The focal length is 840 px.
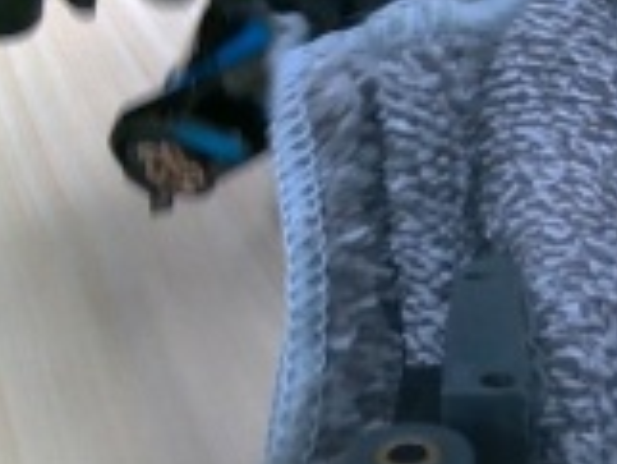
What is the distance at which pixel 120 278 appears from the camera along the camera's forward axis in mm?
278

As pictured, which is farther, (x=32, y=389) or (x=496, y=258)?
(x=32, y=389)

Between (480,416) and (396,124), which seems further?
(396,124)

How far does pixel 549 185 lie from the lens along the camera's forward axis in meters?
0.094

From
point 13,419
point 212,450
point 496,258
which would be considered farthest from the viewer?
point 13,419

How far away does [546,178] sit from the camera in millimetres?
95

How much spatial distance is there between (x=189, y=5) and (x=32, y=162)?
0.090 m

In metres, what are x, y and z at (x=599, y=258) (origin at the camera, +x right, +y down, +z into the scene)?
(0.032, 0.003, 0.089)

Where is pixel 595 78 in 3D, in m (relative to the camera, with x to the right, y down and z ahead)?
(0.036, -0.019, 0.101)

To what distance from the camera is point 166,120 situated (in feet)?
0.671

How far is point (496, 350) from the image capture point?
0.075 meters

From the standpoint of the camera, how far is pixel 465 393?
7.0 centimetres

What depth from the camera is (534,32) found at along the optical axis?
106 mm

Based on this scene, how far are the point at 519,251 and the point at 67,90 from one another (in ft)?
0.955

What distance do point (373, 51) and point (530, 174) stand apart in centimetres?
2.7

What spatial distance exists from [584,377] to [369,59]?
0.050 meters

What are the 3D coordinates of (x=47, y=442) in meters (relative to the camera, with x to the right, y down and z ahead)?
(-0.069, 0.058, 0.248)

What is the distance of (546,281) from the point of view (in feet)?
0.291

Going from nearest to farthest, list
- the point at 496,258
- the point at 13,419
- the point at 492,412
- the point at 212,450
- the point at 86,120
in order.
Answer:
the point at 492,412 < the point at 496,258 < the point at 212,450 < the point at 13,419 < the point at 86,120

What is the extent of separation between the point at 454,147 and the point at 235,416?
143 mm

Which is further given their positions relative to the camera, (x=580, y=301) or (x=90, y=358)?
(x=90, y=358)

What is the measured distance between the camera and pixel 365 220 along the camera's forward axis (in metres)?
0.103
